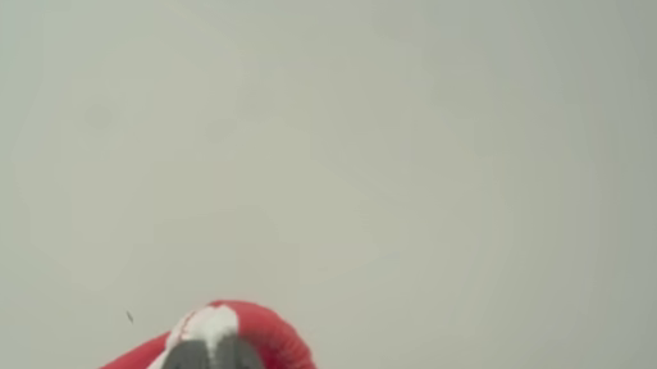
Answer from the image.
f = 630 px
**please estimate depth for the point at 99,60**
16 inches

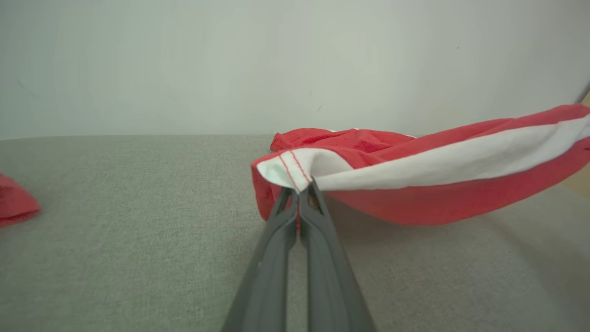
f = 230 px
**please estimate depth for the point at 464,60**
25 inches

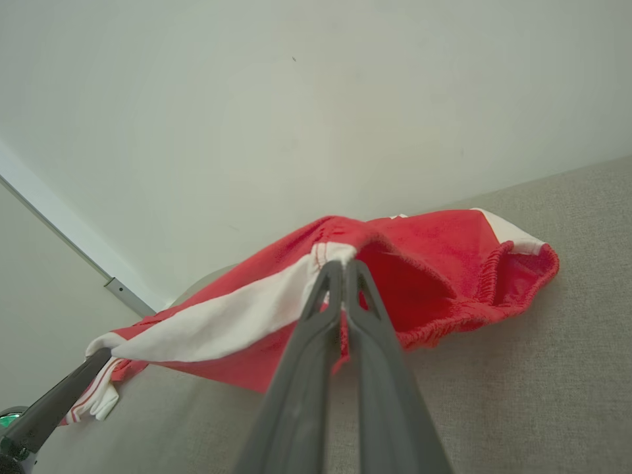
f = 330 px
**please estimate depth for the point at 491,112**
17 inches

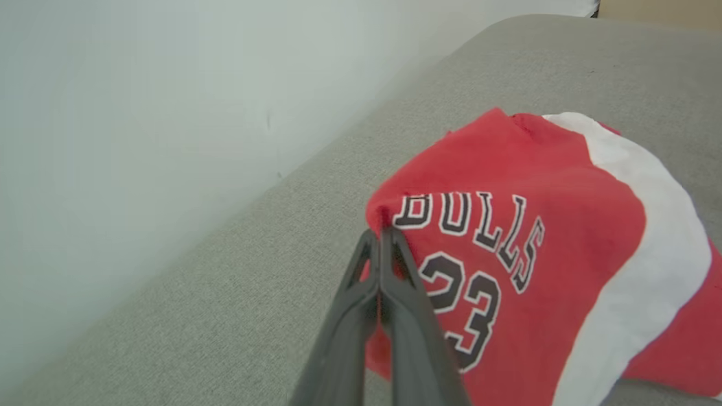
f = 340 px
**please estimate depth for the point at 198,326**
10 inches

